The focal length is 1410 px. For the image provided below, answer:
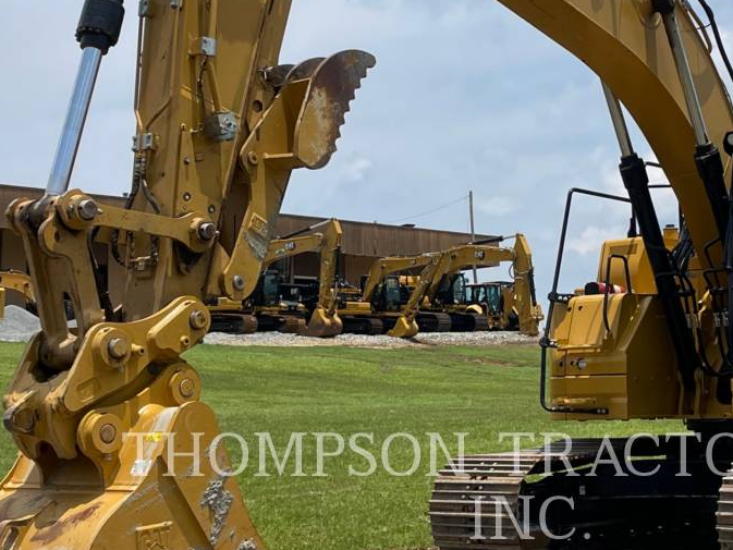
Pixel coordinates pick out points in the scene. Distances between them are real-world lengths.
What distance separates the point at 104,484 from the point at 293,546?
6.13 m

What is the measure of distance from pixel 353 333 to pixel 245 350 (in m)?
12.1

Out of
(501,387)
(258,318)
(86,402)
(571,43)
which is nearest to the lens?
(86,402)

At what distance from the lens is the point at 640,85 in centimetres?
1061

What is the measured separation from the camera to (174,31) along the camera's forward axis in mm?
7358

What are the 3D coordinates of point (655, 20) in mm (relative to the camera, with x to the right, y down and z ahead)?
(2218, -1960, 10591)

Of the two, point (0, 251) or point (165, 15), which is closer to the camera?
point (165, 15)

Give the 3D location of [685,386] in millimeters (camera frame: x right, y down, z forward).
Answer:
(2592, 908, 11325)

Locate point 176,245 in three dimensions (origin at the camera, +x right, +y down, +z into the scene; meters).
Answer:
(-0.95, -0.15, 7.20)

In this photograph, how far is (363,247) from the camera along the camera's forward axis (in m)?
70.8

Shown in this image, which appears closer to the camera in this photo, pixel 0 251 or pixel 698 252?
pixel 698 252

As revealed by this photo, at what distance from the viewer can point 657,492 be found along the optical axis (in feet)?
36.4

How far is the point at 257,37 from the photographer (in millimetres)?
7699

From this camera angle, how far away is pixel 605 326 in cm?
1113

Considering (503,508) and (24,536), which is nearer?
(24,536)

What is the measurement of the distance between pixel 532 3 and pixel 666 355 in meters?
3.26

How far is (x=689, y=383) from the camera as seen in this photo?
11.3m

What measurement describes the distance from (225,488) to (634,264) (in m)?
5.86

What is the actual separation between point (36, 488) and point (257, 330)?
4904cm

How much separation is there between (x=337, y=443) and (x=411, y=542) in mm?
8862

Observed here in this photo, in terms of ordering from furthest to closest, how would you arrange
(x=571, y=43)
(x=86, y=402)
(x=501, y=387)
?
(x=501, y=387), (x=571, y=43), (x=86, y=402)

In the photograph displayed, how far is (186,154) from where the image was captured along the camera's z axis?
7.30 m

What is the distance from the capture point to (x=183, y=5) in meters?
7.39
